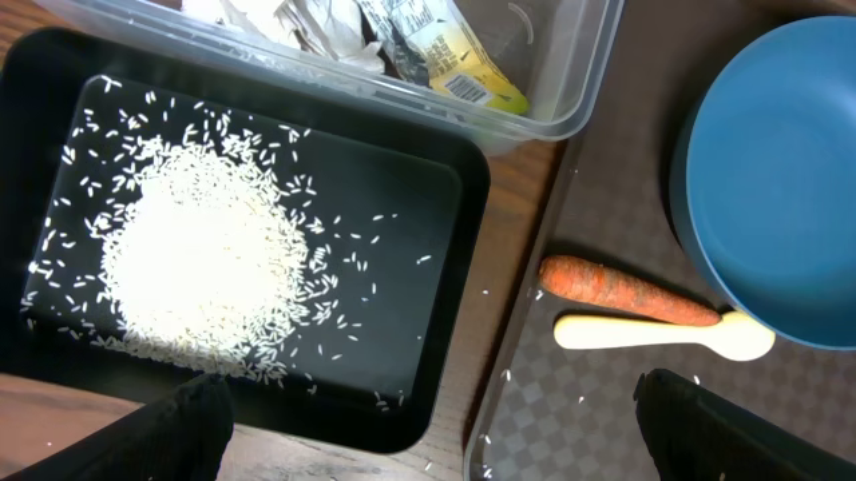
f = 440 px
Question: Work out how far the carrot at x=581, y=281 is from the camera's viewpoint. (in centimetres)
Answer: 26.9 centimetres

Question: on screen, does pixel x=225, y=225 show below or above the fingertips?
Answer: above

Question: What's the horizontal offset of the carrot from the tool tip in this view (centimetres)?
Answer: 9.3 centimetres to the right

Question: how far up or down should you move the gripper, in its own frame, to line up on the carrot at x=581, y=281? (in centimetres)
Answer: 6.9 centimetres down

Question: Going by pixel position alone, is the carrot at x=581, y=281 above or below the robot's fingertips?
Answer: above

